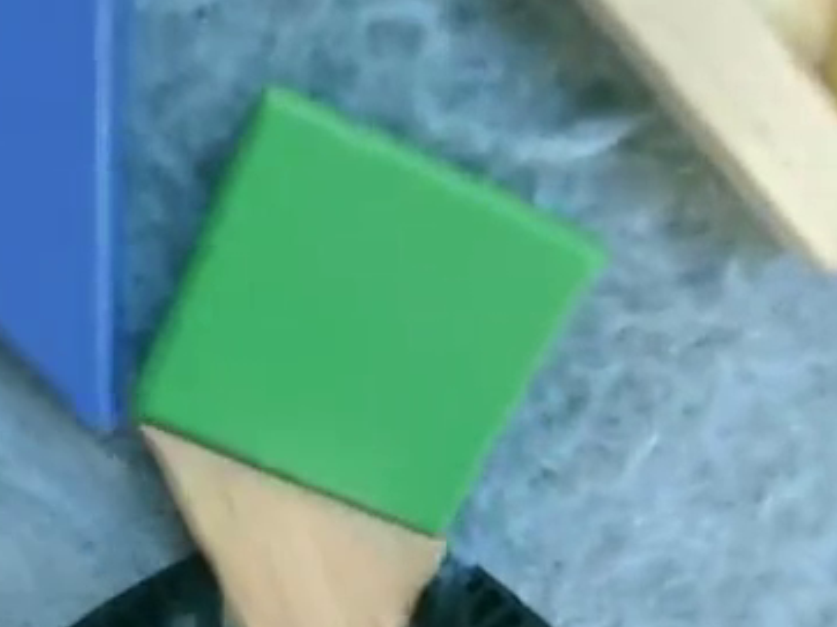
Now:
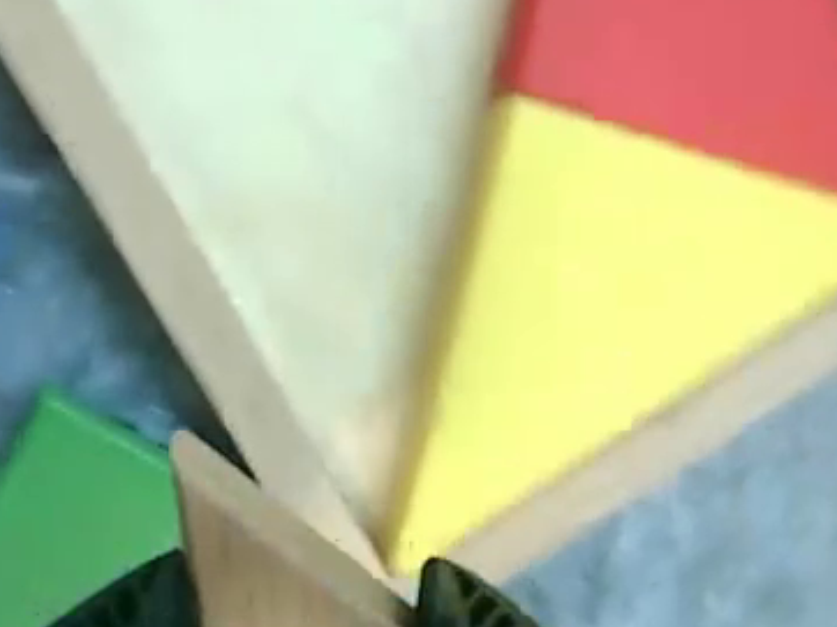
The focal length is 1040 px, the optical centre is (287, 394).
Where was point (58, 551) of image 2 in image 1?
[343, 224]
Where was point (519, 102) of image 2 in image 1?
out of view
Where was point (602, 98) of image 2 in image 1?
out of view
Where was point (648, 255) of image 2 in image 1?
out of view
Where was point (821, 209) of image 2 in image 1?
out of view
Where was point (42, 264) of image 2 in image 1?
out of view
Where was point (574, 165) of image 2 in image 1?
out of view
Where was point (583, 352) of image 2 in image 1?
out of view
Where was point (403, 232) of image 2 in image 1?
out of view
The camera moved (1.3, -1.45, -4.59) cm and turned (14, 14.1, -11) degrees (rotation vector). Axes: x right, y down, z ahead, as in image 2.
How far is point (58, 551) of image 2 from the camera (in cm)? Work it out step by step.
In image 1: (343, 224)
Lens distortion: small
With the camera's turn undone = (343, 224) rotated by (-14, -14.1, 11) degrees = (93, 468)
Shift in y = 468 - 551 = -83 px
Pixels from centre = 468 - 394 = 74 px
Depth = (focal length · move down - pixels from centre · move ahead) / shift = (1040 · (-1.45) - 74 · (-4.59)) / (-83) = (-1508 - (-339.66)) / (-83) = -1168.34 / (-83) = 14.1 cm
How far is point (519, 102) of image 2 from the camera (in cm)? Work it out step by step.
In image 1: out of view, so can't triangulate
Depth ≈ 14.3 cm
